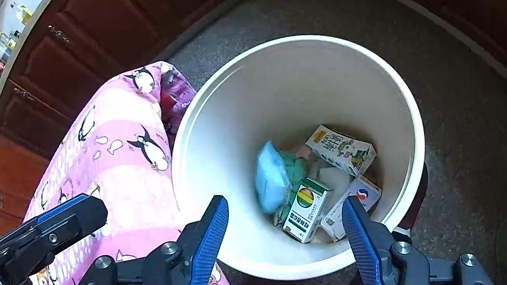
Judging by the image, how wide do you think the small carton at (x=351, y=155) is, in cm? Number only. 5.3
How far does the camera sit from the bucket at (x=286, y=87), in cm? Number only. 34.6
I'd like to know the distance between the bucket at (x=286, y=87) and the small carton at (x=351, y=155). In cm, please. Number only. 14.2
